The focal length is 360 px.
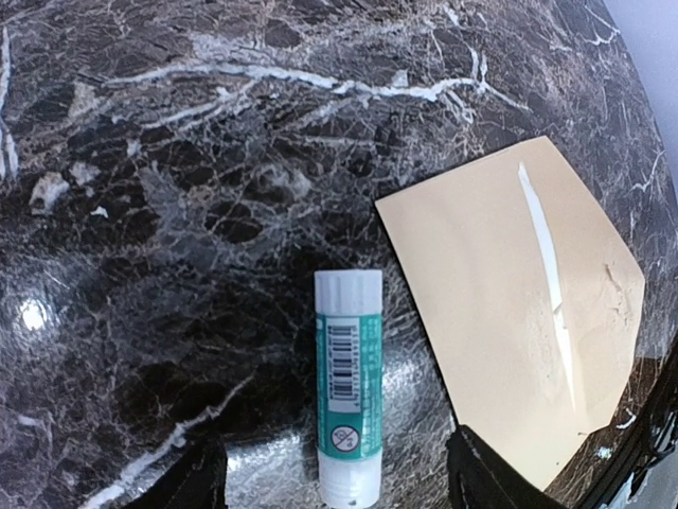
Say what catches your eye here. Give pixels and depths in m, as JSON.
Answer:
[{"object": "letter", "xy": [546, 255], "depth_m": 0.184}, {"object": "tan envelope", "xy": [498, 308], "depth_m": 0.167}]

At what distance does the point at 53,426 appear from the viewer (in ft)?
0.305

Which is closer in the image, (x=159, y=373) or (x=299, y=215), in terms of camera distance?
(x=159, y=373)

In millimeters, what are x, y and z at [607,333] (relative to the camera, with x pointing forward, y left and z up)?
(187, -183, -51)

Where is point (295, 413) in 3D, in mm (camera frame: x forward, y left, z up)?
(128, 13, -59)

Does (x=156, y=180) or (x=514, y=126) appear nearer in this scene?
(x=156, y=180)

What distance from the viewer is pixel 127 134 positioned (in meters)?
0.111

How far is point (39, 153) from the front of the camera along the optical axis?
0.320ft

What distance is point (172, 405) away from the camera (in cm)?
11.1

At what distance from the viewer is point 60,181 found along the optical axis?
0.101 meters

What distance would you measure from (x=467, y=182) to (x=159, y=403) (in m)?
0.161

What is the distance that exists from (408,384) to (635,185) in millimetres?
316

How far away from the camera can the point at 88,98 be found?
0.344ft

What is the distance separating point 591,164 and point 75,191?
0.318 m

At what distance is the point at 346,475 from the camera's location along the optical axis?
11.0cm

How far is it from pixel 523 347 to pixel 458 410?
0.173 ft

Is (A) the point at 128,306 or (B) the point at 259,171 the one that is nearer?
(A) the point at 128,306

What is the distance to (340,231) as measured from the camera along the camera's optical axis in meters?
0.140
